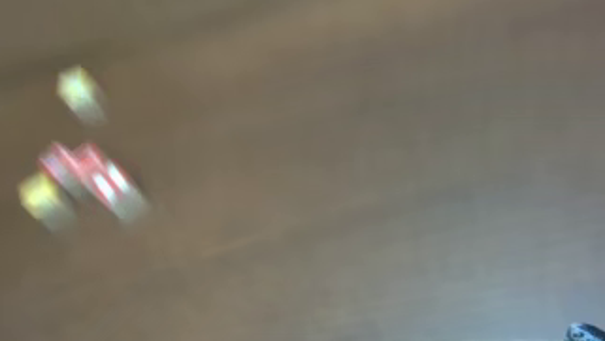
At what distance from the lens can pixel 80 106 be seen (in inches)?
24.80

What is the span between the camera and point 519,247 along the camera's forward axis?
43.2cm

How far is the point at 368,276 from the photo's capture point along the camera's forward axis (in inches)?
17.96

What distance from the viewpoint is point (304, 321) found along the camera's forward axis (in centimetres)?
45.5

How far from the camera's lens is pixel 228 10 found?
65.0cm

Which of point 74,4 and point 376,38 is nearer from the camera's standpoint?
point 376,38

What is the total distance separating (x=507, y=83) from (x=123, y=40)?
16.72 inches

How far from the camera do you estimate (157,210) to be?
553 millimetres

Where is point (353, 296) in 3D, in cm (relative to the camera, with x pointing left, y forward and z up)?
(-3.6, 45.3, -9.1)

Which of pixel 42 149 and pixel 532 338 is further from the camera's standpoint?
pixel 42 149

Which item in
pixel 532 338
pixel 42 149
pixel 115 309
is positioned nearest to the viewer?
pixel 532 338

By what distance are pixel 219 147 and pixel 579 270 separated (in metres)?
0.31

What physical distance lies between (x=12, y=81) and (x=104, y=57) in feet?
0.46

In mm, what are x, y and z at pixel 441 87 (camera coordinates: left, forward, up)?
(-116, 519, 70)

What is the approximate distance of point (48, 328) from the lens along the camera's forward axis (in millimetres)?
526

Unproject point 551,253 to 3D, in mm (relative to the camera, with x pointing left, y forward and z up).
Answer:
(-164, 423, -54)

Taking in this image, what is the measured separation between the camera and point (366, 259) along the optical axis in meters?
0.46

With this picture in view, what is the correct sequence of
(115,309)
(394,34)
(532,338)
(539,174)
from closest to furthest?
(532,338) < (539,174) < (115,309) < (394,34)

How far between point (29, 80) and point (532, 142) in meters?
0.58

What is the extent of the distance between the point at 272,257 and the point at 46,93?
386 mm

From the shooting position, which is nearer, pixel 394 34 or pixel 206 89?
pixel 394 34

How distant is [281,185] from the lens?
0.52m
